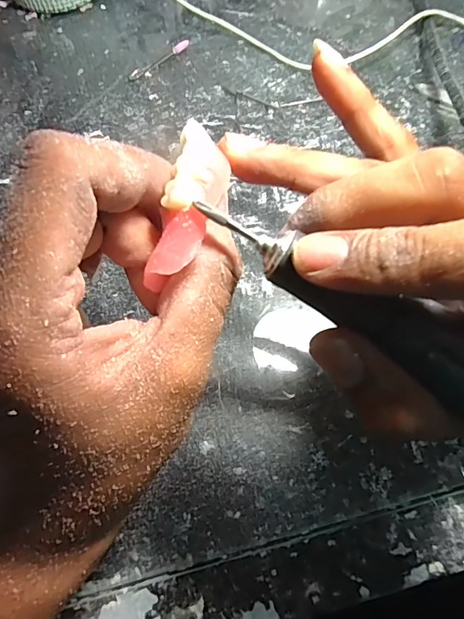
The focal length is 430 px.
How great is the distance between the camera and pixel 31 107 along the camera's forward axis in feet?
1.063

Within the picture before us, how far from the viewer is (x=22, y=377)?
9.3 cm

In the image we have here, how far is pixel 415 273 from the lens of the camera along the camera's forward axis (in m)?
0.098

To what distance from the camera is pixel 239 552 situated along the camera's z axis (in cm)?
21.4

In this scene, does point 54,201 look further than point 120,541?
No

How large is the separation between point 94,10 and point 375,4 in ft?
0.853

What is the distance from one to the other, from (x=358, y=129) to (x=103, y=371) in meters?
0.119

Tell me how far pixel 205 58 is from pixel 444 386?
1.114 ft

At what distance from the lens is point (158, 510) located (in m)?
0.218

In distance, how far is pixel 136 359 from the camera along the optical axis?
0.117m

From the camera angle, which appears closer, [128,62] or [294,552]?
[294,552]

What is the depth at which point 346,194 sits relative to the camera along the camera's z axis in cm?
11.4

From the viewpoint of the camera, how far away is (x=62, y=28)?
0.364m

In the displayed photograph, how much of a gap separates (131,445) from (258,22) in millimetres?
394

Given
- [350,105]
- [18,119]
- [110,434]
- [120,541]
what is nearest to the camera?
[110,434]

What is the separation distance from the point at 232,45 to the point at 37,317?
35.8 centimetres

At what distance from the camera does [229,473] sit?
0.742 ft

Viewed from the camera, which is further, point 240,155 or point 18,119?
point 18,119

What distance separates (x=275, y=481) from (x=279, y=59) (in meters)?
0.328

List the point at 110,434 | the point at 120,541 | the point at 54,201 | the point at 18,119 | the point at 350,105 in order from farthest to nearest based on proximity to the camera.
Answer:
1. the point at 18,119
2. the point at 120,541
3. the point at 350,105
4. the point at 110,434
5. the point at 54,201

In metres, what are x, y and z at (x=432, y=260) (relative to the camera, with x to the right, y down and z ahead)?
(0.044, -0.011, 0.096)

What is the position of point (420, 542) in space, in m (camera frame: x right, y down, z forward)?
(0.092, 0.114, 0.220)

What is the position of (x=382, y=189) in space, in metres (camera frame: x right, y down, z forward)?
(0.039, -0.031, 0.110)
